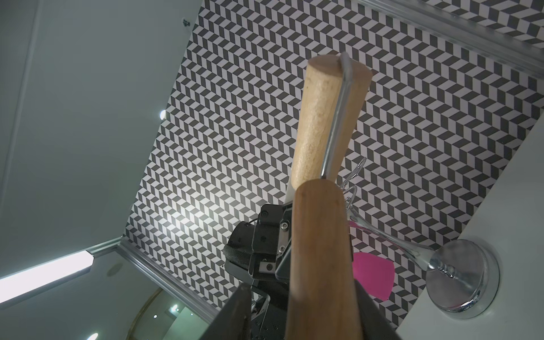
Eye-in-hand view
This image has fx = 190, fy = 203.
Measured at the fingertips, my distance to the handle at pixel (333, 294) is thirty-three millimetres.
